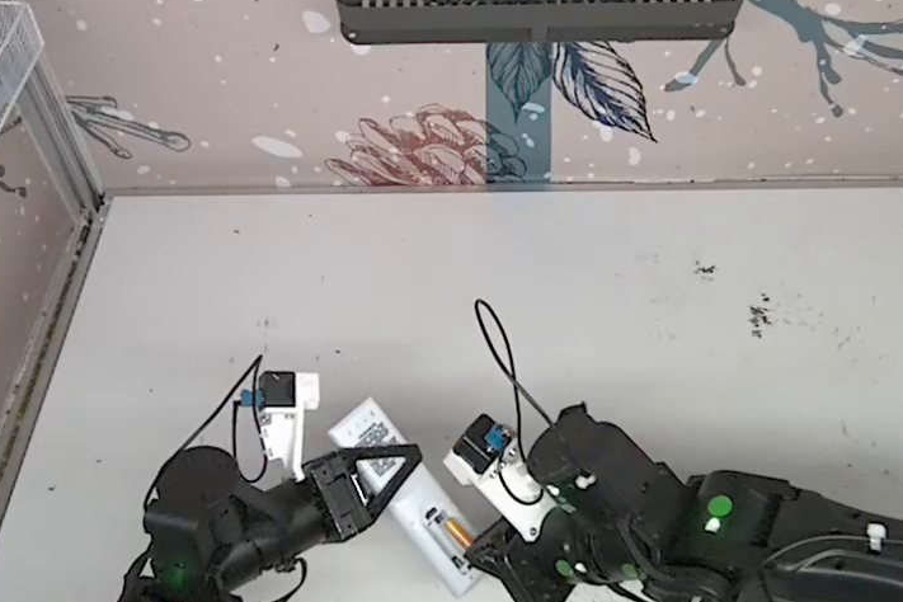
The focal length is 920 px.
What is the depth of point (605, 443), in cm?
59.1
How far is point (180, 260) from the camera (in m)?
1.188
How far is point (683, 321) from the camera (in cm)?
110.7
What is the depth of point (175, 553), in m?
0.647
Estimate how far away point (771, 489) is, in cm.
57.7
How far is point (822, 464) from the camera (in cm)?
98.1
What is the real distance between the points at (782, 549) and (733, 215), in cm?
74.1
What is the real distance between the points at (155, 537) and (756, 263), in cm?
79.8
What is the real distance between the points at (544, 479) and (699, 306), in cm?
57.5
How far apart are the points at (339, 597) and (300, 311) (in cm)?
35.6
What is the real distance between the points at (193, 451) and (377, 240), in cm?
57.3
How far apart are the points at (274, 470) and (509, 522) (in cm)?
20.3
